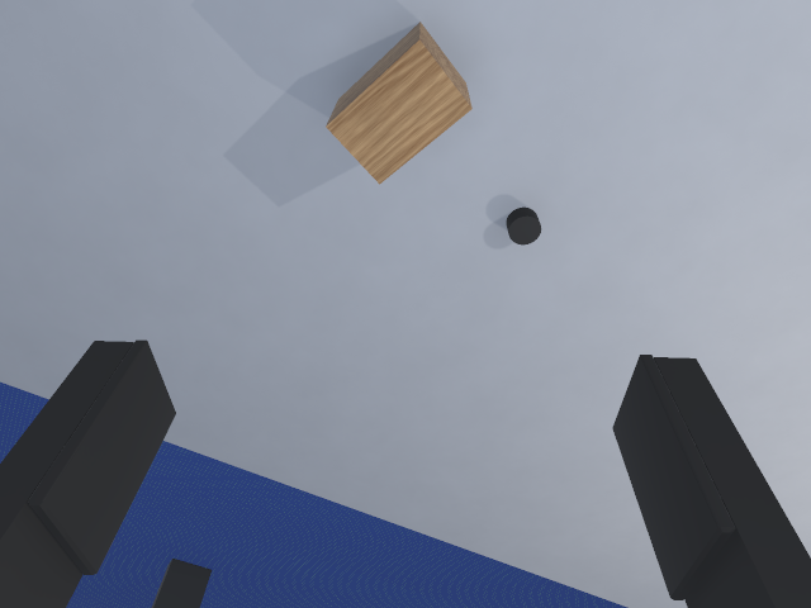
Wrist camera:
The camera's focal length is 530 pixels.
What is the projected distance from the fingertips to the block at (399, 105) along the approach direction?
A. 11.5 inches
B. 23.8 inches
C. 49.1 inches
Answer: A
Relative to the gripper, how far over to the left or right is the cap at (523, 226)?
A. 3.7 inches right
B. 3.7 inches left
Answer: A
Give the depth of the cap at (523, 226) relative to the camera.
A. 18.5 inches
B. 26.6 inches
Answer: A
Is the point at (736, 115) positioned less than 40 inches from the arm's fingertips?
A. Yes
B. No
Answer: A
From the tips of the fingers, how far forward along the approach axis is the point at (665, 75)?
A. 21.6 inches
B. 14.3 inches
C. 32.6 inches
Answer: B
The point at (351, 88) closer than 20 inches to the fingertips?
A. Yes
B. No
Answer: A
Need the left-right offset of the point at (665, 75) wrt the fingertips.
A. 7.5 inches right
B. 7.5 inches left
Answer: A
